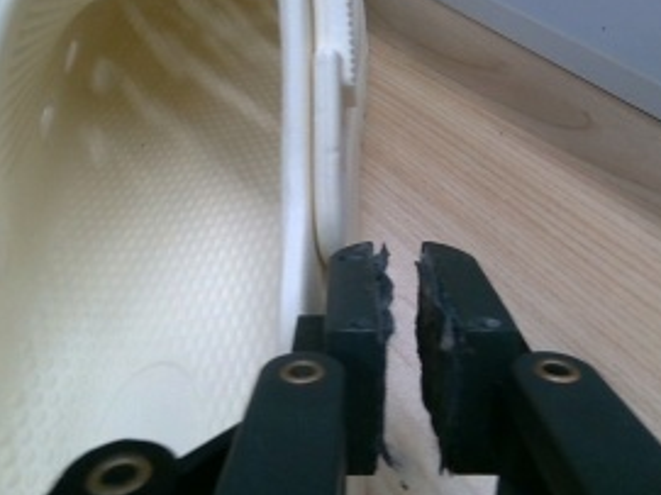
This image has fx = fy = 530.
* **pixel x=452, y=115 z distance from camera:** 195 mm
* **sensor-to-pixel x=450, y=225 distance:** 170 mm
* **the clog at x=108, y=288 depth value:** 162 mm
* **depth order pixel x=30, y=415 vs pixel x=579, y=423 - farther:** pixel x=30, y=415
